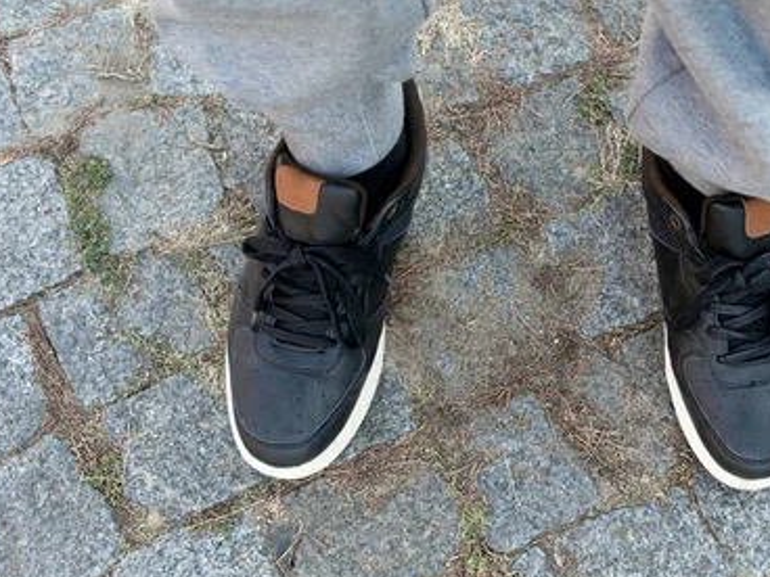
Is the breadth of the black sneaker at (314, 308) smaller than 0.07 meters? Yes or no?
No

